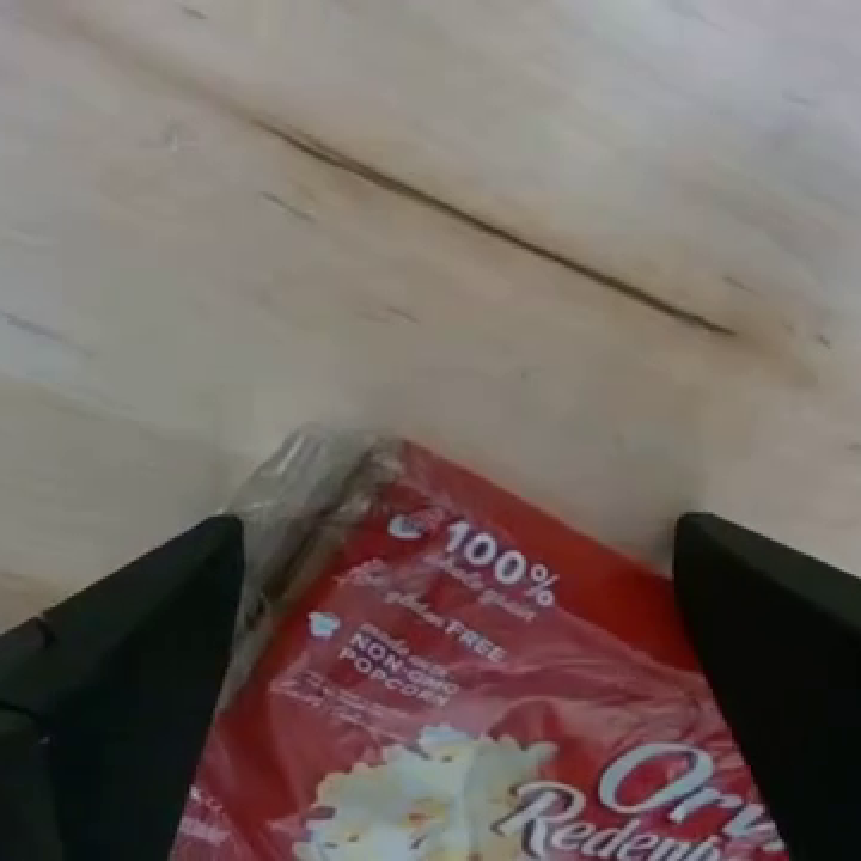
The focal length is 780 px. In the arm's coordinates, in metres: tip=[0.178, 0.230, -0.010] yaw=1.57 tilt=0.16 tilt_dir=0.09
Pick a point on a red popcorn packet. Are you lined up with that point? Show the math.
Red popcorn packet: at (465, 709)
Going straight down, the gripper lands at: (480, 558)
Error right in the picture ≈ -0.002 m
Error up in the picture ≈ -0.023 m
Picture right, in the arm's axes = (cos(yaw), sin(yaw)) = (cos(1.57), sin(1.57)) = (0.001, 1.000)
Picture up, in the arm's axes = (-sin(yaw), cos(yaw)) = (-1.000, 0.001)
Move = error right × picture right + error up × picture up = -0.002 × (0.001, 1.000) + (-0.023) × (-1.000, 0.001) = (0.023, -0.002) m
New position = tip + move = (0.178, 0.230) + (0.023, -0.002) = (0.201, 0.228) m
Length of the move = √(0.023² + (-0.002)²) = 0.023 m
Lined up (within 0.02 m)? 0.023 ≥ 0.02, so no
